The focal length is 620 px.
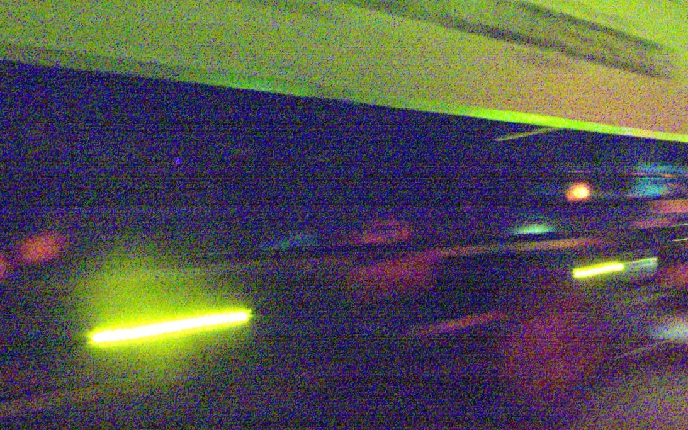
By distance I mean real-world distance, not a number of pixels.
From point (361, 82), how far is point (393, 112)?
208 millimetres

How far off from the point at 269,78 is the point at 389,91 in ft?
1.84

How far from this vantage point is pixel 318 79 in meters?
2.38

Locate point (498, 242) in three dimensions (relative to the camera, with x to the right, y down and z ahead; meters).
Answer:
(1.02, 0.17, 4.06)

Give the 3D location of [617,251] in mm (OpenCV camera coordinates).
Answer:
(2140, 276, 4740)

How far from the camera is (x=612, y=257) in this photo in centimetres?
481

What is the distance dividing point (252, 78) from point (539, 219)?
207 centimetres

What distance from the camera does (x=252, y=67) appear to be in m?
2.29

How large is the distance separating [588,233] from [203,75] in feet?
10.9

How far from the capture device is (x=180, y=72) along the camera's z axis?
2119 millimetres

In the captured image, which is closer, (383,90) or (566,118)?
(383,90)

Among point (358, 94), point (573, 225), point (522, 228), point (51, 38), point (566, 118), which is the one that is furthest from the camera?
point (573, 225)

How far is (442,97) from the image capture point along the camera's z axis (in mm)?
2766

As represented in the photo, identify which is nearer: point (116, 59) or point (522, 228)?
point (116, 59)

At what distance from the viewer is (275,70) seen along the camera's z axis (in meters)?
2.33

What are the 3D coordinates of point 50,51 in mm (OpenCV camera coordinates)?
(-841, -456, 1851)

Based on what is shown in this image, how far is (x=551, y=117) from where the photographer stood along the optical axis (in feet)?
10.7

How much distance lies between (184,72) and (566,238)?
332cm

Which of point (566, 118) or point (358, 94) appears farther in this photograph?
point (566, 118)

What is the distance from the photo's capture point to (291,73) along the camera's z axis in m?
2.32

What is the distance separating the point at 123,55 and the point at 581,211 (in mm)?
2901

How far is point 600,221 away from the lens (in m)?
4.23

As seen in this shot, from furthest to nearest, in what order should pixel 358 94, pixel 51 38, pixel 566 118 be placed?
pixel 566 118 > pixel 358 94 > pixel 51 38
